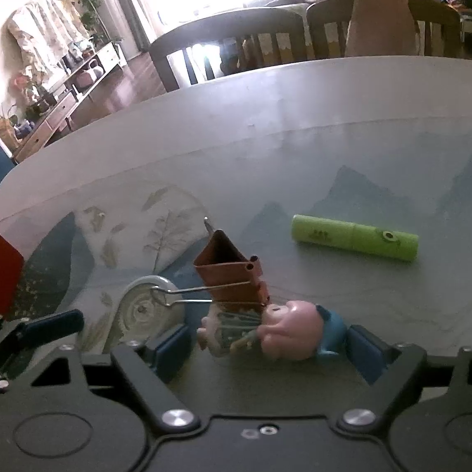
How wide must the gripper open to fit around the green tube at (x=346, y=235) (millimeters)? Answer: 16 millimeters.
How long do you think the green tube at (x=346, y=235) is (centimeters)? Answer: 7.9 centimeters.
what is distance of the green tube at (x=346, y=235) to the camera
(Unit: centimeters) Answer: 18.3 centimeters.
